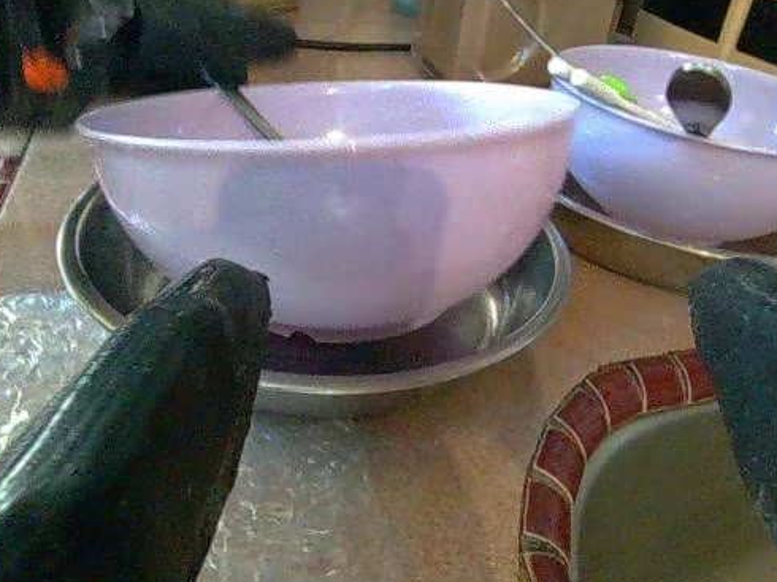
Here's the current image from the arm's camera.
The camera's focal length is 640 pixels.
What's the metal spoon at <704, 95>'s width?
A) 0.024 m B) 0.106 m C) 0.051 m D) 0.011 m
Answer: A) 0.024 m
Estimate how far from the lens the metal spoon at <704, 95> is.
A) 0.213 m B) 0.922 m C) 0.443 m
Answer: A) 0.213 m
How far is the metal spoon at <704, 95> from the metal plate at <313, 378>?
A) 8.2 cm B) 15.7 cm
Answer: B) 15.7 cm
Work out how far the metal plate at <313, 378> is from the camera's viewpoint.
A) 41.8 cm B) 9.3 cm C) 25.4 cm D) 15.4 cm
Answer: D) 15.4 cm
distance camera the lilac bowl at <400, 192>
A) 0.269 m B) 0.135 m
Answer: B) 0.135 m
